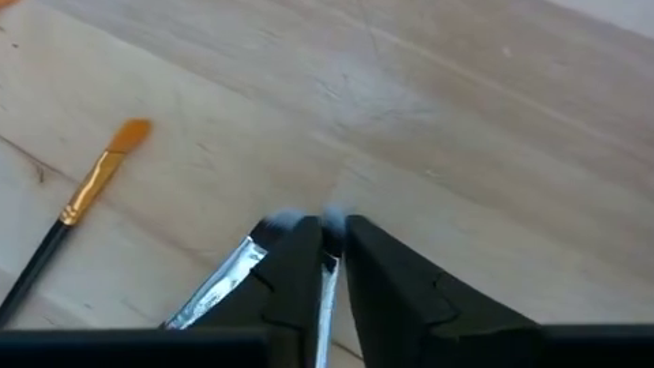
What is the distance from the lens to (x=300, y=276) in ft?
0.243

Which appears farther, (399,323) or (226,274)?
(226,274)

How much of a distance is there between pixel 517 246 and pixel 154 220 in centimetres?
9.5

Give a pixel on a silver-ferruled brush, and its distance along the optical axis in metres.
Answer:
[225,278], 0.122 metres

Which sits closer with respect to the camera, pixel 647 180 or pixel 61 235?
pixel 647 180

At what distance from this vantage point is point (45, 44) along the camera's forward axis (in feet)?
0.388

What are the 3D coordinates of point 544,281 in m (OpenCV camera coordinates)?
(0.050, 0.022, 0.105)

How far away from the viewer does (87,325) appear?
0.142m

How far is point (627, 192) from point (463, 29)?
0.159 ft

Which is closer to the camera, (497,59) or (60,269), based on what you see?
(497,59)

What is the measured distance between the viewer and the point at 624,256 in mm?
100

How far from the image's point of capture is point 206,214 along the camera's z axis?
4.75 inches

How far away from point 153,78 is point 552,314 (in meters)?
0.114

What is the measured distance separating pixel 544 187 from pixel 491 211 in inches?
0.48

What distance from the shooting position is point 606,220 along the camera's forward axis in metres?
0.098

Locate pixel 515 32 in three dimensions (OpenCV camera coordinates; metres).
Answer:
(0.039, -0.032, 0.092)

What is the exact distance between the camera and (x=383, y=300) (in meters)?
0.080

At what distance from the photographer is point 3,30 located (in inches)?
4.74
